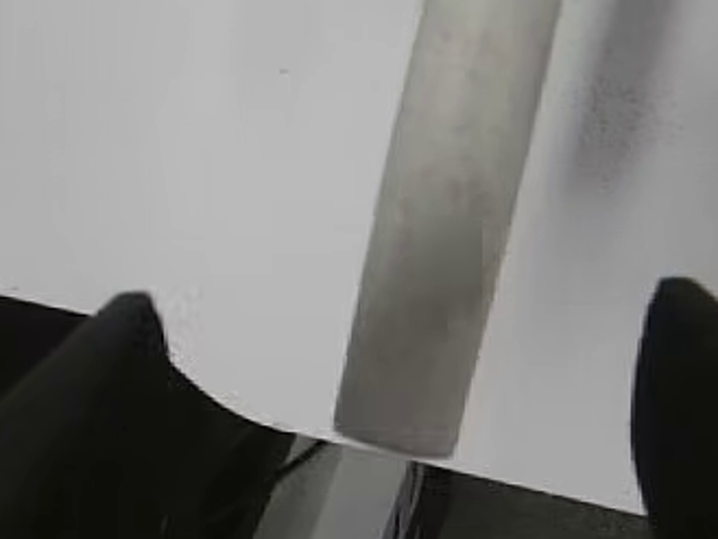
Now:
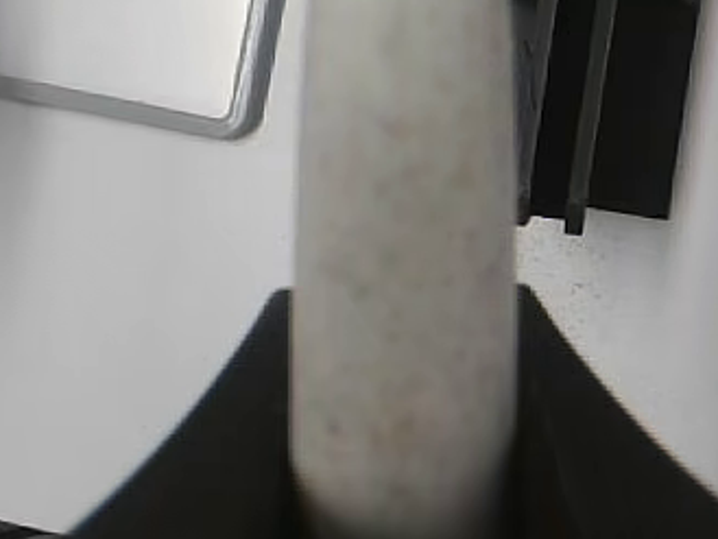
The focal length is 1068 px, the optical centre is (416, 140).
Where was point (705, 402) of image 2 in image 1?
[698, 128]
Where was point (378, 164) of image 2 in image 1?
moved
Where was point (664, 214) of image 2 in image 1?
out of view
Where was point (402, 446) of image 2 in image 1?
moved
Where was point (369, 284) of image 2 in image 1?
moved
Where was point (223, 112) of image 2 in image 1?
out of view
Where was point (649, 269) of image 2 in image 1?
out of view
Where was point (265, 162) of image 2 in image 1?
out of view
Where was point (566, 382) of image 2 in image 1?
on the gripper
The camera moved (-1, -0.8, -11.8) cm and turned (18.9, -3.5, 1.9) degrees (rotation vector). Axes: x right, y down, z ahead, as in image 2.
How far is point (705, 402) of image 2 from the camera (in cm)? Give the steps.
Match in image 1: (698, 128)
Lens distortion: small
Corrected for the turn = (698, 128) rotated by (-18.9, 3.5, -1.9) degrees = (792, 484)
Parallax in x = 792 - 705 = 87 px
Pixels from centre = 792 - 416 = 376 px
Depth = (focal length * move right - pixels from centre * move ahead) / parallax = (1068 * (-1) - 376 * (-11.8)) / 87 = (-1068 - (-4436.8)) / 87 = 3368.8 / 87 = 38.7 cm
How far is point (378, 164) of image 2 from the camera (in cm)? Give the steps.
Match in image 1: it moved, so can't triangulate
Depth by eye ≈ 8.4 cm
